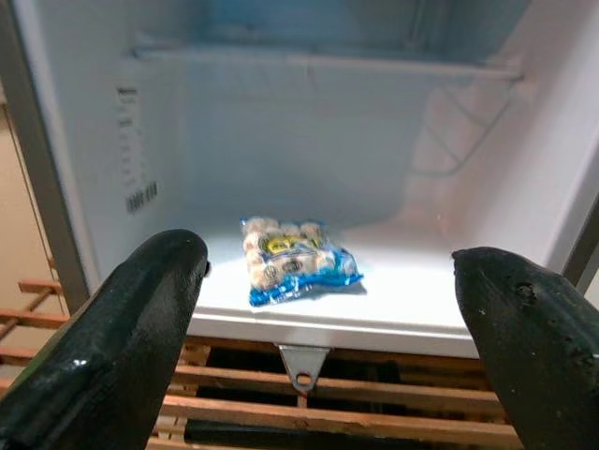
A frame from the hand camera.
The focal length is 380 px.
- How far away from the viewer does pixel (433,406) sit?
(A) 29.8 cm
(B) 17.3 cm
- A
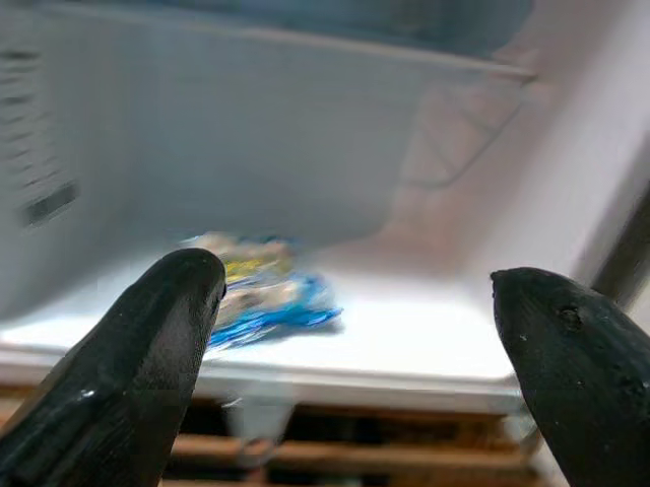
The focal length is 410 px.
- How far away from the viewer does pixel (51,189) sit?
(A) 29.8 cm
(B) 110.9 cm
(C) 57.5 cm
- A
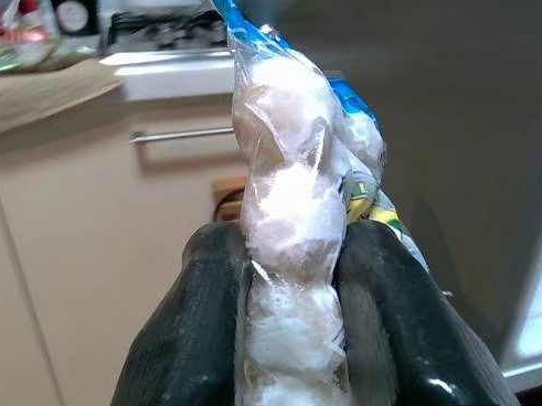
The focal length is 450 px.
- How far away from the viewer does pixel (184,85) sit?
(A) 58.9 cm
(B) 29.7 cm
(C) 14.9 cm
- A
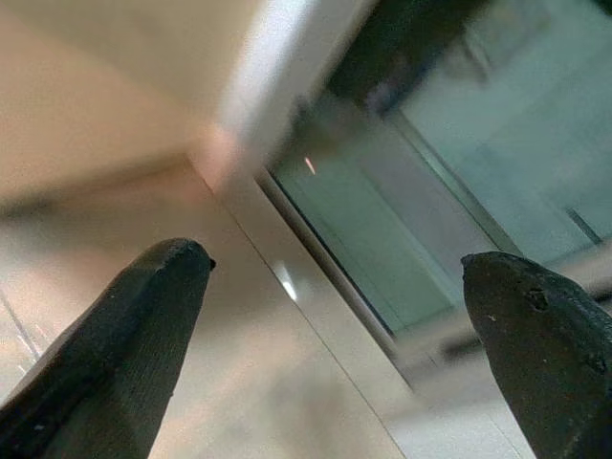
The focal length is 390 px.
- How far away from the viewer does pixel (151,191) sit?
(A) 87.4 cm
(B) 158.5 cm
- A
